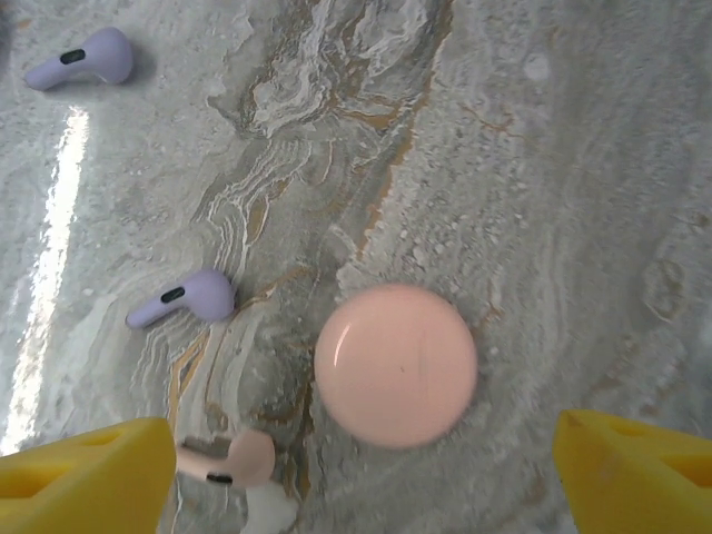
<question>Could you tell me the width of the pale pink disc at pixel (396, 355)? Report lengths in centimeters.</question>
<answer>4.8 cm.</answer>
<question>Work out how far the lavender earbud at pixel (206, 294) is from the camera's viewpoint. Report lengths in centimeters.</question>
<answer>12.9 cm.</answer>
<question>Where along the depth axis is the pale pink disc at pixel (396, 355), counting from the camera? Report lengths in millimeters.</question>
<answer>127 mm.</answer>
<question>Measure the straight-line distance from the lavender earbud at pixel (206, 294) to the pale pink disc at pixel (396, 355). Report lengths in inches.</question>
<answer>2.3 in.</answer>
